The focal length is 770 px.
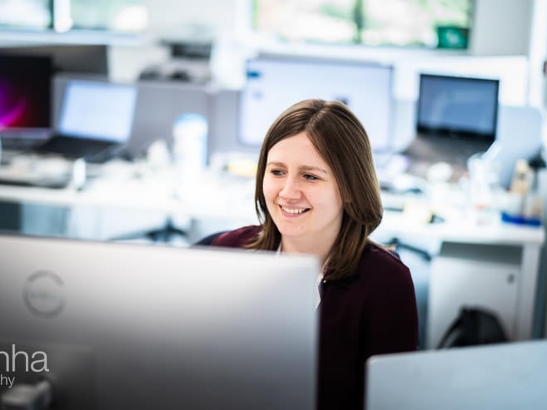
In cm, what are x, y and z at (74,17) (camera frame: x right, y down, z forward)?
(-166, -157, 641)

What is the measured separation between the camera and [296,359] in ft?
2.45

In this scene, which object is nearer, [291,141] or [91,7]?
[291,141]

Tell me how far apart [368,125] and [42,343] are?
260 centimetres

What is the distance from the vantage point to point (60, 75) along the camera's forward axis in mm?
3546

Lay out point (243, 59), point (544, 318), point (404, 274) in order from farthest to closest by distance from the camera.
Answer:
point (243, 59), point (544, 318), point (404, 274)

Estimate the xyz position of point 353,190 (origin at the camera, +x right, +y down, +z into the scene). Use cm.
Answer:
(14, -3, 136)

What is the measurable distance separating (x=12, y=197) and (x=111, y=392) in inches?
94.4

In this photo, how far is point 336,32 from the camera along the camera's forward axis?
6.15 m

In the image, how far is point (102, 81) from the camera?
3.47 m

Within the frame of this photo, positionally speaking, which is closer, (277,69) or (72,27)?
(277,69)

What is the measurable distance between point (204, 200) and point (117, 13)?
388 cm

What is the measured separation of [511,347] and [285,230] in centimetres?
64

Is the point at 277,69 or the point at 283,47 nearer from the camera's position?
the point at 277,69

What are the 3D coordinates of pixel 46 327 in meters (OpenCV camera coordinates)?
(-0.23, 0.12, 0.78)

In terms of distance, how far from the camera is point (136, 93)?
11.2 ft

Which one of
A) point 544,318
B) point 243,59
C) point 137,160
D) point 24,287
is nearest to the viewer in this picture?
point 24,287

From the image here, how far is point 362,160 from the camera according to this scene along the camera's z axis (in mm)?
1361

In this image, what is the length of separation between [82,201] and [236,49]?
3.23 meters

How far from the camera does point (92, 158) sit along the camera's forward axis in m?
3.40

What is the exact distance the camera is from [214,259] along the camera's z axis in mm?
750

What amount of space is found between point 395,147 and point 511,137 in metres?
0.47

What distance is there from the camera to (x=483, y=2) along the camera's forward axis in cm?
544
